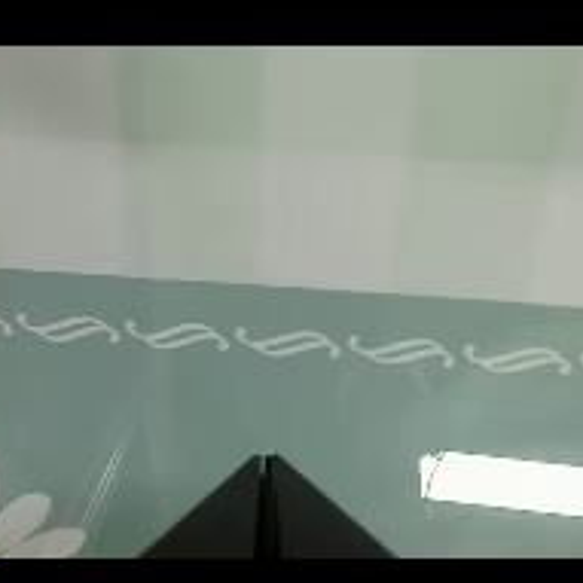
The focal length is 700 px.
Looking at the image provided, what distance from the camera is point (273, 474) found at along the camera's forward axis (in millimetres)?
175

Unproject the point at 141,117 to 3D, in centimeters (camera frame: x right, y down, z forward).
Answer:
(-4.2, -4.9, 20.1)

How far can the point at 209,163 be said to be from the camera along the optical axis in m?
0.20

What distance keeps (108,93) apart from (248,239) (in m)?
0.06

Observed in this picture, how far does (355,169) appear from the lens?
0.671 feet

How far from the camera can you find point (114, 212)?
8.33 inches

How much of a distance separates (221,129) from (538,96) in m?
0.09

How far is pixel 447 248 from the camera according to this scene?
21.3 centimetres

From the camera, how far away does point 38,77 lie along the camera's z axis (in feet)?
0.65

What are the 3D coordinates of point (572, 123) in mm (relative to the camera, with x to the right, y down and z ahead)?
(76, -45, 198)

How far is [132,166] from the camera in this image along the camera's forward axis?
20.6 centimetres

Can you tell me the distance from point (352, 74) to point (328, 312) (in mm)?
71

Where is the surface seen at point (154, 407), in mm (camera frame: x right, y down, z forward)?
(-48, 40, 239)

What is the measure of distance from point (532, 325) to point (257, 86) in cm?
11.0

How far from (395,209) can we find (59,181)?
0.10 meters

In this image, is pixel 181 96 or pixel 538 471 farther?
pixel 538 471

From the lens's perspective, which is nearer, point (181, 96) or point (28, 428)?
point (181, 96)

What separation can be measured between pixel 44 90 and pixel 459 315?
14.0 cm

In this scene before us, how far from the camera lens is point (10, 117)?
202mm

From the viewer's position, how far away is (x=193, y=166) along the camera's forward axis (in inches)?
8.10
